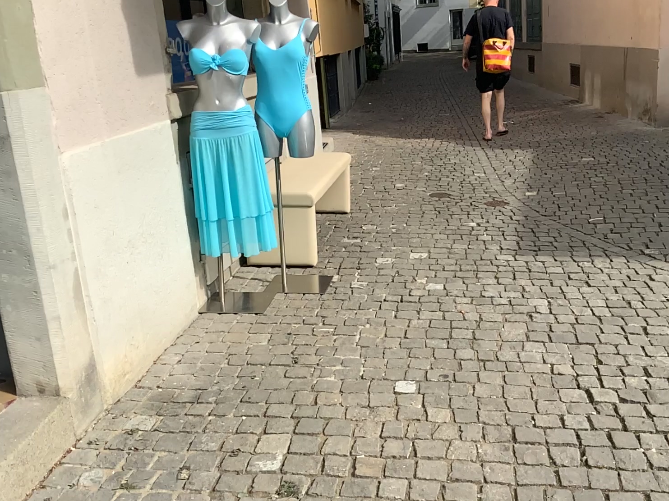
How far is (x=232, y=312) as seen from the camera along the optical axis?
3.76 m

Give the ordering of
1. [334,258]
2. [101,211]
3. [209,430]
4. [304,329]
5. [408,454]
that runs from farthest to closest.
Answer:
[334,258] → [304,329] → [101,211] → [209,430] → [408,454]

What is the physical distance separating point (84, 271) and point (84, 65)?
79 cm

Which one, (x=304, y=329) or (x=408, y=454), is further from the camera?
(x=304, y=329)

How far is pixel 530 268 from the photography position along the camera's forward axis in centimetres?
425

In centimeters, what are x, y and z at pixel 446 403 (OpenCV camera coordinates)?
(43, 59, 278)

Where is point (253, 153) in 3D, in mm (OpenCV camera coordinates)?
(-403, -484, 3603)

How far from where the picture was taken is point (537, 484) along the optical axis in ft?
7.49

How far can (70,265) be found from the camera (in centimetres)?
266

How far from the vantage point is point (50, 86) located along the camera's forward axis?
252 cm

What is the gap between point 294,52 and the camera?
3.74 m

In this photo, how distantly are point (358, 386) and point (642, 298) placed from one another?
174 cm

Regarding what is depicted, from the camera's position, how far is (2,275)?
2.61m

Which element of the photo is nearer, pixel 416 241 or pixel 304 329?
pixel 304 329

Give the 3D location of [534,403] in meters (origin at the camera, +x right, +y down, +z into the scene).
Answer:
(0.77, 0.59, 2.75)

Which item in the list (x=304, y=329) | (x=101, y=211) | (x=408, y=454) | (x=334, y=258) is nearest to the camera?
(x=408, y=454)

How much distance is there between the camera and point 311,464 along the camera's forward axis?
2437 mm

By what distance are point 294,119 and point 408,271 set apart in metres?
1.15

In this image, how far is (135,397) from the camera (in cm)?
296

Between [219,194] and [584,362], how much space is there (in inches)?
75.7

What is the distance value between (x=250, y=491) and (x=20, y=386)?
1.00 metres

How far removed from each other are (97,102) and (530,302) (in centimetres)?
231

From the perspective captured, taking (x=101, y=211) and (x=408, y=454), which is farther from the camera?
(x=101, y=211)
